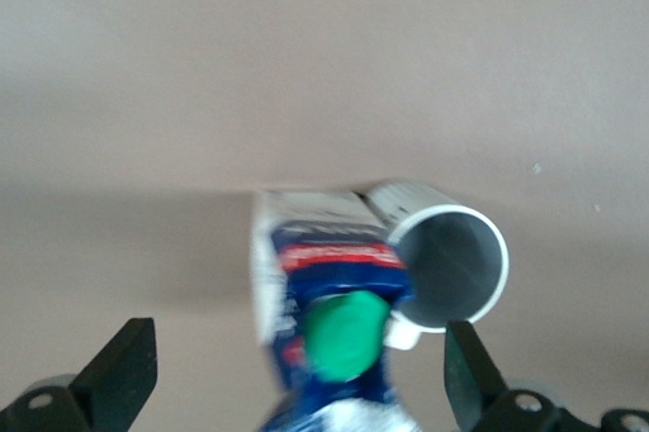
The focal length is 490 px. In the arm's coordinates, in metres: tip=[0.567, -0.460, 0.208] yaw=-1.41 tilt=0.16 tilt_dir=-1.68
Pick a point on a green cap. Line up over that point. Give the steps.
Green cap: at (345, 323)
Where the gripper would land: (287, 278)
Offset right in the picture ≈ 0.024 m
Offset up in the picture ≈ -0.017 m
Picture right, in the arm's axes = (cos(yaw), sin(yaw)) = (cos(-1.41), sin(-1.41)) = (0.160, -0.987)
Picture up, in the arm's axes = (-sin(yaw), cos(yaw)) = (0.987, 0.160)
Move = offset right × picture right + offset up × picture up = 0.024 × (0.160, -0.987) + (-0.017) × (0.987, 0.160) = (-0.013, -0.026) m
New position = tip + move = (0.567, -0.460) + (-0.013, -0.026) = (0.554, -0.486) m
Length of the move = √((-0.013)² + (-0.026)²) = 0.029 m
Lined up already (within 0.02 m)? 0.029 ≥ 0.02, so no
